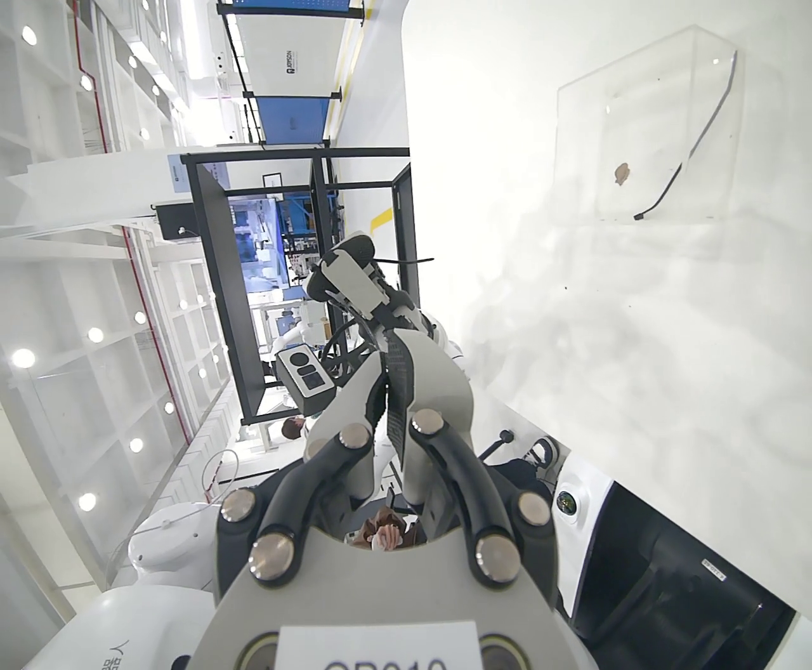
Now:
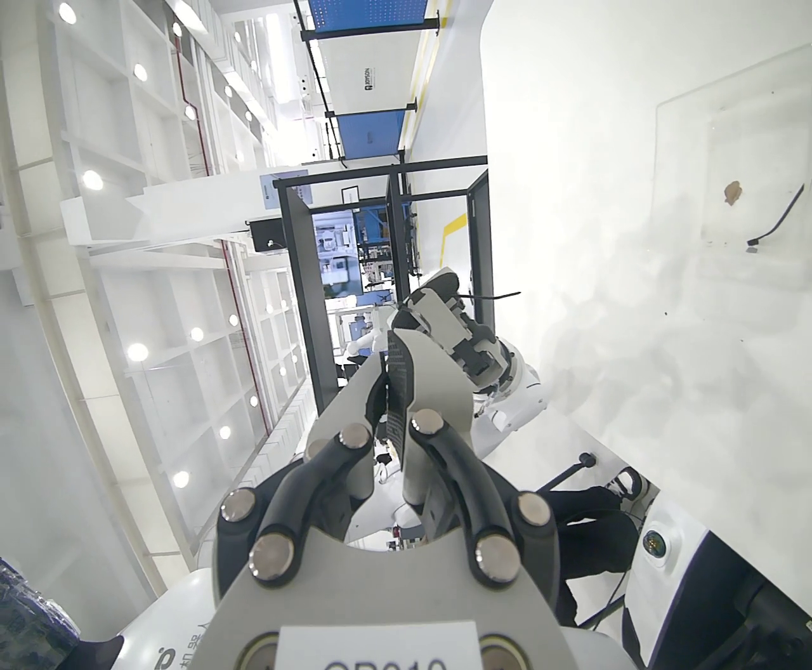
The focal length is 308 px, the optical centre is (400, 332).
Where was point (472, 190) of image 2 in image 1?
[397, 182]
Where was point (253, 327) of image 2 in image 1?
[164, 325]
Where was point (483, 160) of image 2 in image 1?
[406, 152]
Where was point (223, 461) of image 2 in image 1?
[136, 477]
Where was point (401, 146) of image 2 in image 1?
[326, 135]
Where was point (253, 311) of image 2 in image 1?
[163, 307]
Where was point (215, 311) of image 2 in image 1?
[117, 308]
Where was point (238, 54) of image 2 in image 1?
[145, 22]
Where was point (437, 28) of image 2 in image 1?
[361, 19]
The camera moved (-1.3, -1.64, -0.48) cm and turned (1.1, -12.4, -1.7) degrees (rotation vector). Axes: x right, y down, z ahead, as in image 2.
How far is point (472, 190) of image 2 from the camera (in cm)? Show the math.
Match in image 1: (397, 182)
Lens distortion: small
With the camera's turn undone = (397, 182) rotated by (-1.1, 12.4, 1.7) degrees = (469, 187)
Shift in x = 469 - 472 = -3 px, too small to triangulate
Estimated depth ≈ 110.0 cm
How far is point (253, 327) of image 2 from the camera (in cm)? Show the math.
Match in image 1: (164, 325)
Lens distortion: small
With the camera's turn undone = (164, 325) rotated by (-1.1, 12.4, 1.7) degrees = (256, 326)
Shift in x = 256 - 253 = 3 px, too small to triangulate
Estimated depth ≈ 459.3 cm
